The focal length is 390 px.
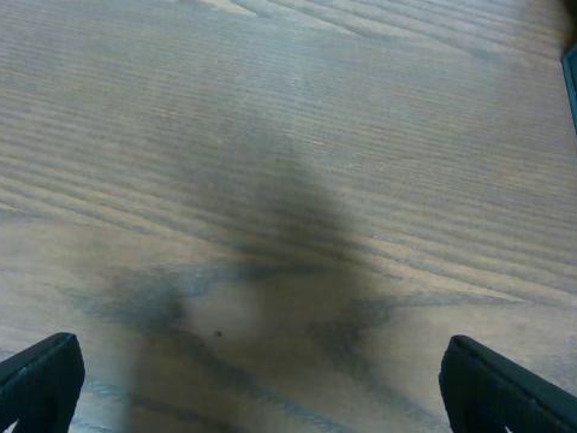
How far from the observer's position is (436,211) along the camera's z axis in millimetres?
231

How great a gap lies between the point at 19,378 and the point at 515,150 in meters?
0.281

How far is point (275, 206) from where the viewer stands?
21.6cm

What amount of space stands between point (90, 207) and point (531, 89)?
0.301m

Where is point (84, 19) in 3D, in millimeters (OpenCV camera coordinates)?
(-140, -135, 255)

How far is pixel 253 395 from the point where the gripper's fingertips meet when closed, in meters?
0.092

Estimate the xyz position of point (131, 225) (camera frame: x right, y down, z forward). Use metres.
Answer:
(-0.082, 0.005, 0.199)

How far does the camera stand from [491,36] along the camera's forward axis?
306 mm

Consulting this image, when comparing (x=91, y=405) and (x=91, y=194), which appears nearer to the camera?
(x=91, y=405)

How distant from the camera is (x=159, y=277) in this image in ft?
0.622

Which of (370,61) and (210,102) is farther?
(370,61)

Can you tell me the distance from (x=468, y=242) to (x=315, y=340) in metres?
0.104

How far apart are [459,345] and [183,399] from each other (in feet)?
0.414

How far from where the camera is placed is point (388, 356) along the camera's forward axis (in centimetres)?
19.1

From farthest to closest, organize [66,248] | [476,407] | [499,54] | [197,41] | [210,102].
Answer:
[499,54], [197,41], [210,102], [66,248], [476,407]

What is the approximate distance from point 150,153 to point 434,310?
0.175 metres

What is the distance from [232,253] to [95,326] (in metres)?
0.074

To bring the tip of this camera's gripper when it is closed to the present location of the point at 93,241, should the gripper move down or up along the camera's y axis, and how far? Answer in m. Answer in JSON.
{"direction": "up", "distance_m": 0.021}

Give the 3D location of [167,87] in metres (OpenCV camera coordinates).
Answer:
(-0.077, -0.082, 0.241)

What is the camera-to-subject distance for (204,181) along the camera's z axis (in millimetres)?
216

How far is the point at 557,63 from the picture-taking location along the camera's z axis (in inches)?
11.93

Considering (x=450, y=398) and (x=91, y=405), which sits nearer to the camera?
(x=450, y=398)

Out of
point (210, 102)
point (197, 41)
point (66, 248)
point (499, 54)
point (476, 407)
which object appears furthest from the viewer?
point (499, 54)

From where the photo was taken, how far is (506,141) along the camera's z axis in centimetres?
26.2

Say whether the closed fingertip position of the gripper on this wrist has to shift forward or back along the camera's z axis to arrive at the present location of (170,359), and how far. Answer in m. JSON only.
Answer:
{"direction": "forward", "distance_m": 0.080}

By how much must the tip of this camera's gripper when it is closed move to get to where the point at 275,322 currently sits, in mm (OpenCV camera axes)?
(2, 18, 95)

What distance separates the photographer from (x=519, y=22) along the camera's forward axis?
0.319 m
